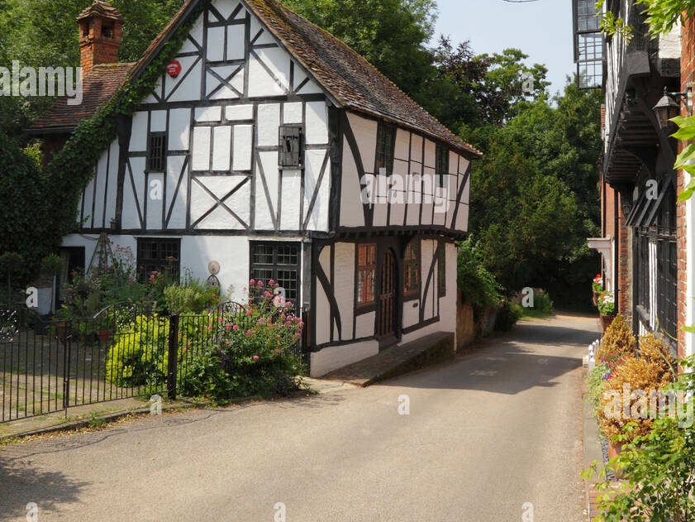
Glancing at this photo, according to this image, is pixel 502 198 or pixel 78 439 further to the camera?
pixel 502 198

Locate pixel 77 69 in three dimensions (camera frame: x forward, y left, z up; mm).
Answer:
(26717, 10620, 7603)

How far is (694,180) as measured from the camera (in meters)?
1.71

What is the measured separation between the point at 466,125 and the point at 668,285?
30.3m

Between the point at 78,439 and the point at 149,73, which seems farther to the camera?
the point at 149,73

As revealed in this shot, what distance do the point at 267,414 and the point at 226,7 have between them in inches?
389

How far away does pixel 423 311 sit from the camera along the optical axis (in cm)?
2069

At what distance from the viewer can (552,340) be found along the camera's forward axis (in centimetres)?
2680

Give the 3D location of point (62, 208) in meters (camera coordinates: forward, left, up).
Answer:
(18.71, 7.74, 1.45)

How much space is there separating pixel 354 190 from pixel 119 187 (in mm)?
6710

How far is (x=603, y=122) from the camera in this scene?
675 inches

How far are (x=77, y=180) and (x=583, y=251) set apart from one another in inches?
1075

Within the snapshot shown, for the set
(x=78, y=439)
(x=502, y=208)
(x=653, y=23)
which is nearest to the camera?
(x=653, y=23)

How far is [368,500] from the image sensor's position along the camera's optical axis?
709cm

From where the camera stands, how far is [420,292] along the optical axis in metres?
20.3

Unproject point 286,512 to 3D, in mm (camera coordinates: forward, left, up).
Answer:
(6734, 590, -2483)

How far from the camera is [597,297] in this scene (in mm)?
21538

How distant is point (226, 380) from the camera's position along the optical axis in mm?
11844

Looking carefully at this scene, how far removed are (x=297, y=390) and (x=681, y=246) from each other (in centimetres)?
883

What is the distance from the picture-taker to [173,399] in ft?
38.2

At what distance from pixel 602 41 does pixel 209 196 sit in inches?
385

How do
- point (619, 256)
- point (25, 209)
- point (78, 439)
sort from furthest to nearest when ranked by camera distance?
point (25, 209) → point (619, 256) → point (78, 439)
